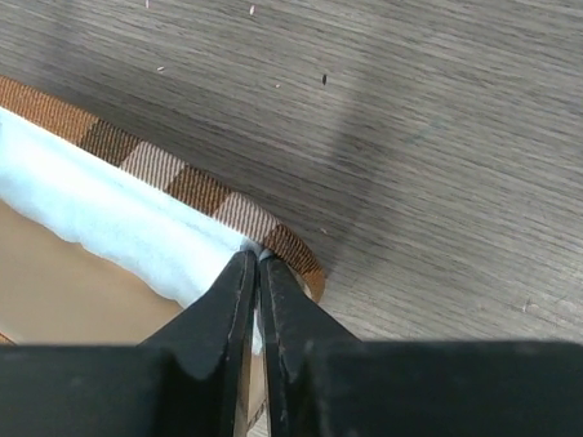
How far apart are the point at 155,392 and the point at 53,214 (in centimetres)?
16.7

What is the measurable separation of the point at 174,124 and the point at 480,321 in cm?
13.2

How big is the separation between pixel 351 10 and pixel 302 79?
0.03 metres

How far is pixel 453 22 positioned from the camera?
0.16 m

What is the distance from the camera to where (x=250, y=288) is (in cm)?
11.9

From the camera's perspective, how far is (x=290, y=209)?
0.617 ft

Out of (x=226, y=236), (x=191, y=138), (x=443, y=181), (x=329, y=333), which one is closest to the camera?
(x=329, y=333)

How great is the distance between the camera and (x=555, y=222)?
0.534ft

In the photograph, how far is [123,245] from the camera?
0.18 meters

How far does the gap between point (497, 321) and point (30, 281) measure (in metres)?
0.17

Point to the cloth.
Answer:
(90, 206)

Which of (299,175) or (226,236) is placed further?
(299,175)

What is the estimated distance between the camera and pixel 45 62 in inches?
8.10

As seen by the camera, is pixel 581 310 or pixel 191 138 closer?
pixel 581 310

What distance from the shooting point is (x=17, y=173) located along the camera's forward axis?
7.18 inches

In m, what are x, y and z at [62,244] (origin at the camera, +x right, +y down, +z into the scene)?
(-0.088, 0.010, 0.191)

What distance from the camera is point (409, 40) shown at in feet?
0.54

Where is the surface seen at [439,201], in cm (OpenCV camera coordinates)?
(4.9, -0.6, 17.2)
